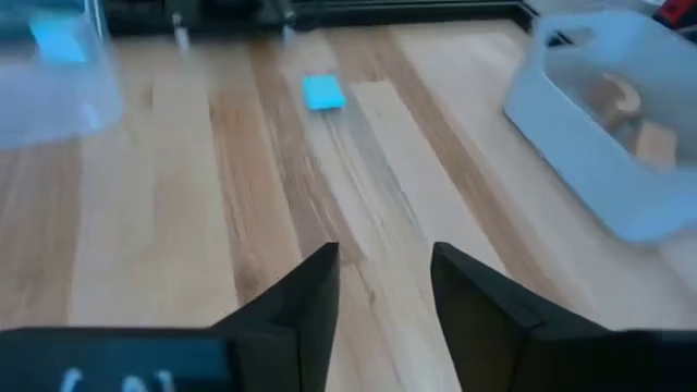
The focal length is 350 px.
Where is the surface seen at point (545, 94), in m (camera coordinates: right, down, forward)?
(0.159, -0.087, 0.293)

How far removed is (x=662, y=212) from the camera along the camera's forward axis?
0.229m

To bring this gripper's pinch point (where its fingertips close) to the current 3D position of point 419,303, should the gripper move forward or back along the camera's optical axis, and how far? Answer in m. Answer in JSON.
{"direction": "forward", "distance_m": 0.097}

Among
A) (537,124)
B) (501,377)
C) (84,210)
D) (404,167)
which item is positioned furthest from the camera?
(537,124)

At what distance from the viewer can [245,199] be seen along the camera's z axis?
0.227m

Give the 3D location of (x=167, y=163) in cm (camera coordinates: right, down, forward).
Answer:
(-12.3, -2.3, 23.2)

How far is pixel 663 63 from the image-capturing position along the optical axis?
0.323 metres

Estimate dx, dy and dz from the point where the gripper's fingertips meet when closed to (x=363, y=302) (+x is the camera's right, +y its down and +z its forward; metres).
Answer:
(-0.005, 0.040, 0.092)

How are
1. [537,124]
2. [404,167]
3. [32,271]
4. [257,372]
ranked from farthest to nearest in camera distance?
[537,124] > [404,167] > [32,271] > [257,372]

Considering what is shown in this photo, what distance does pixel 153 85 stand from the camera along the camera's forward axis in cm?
27.0

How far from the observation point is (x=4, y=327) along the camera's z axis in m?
0.166

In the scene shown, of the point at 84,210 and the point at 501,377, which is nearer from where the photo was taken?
the point at 501,377

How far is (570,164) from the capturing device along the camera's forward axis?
0.286 metres

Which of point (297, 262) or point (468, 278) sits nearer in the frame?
point (468, 278)

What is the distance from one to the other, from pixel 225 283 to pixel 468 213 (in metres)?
0.165

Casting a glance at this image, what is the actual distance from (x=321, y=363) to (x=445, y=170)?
0.214m

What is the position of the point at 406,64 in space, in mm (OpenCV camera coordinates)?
(51, -128, 340)

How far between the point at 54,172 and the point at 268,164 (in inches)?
5.04

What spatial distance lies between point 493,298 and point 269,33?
33.3 centimetres

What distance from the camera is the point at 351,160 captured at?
0.259 meters

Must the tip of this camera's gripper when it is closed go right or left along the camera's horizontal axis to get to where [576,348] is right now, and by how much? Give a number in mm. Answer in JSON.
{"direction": "right", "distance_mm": 18}

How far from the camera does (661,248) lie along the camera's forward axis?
261mm

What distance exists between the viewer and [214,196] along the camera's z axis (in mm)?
224

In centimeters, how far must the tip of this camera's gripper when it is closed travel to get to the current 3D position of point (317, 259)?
2.7

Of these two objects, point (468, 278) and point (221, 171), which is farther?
point (221, 171)

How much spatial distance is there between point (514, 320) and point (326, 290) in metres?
0.039

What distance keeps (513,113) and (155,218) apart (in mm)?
300
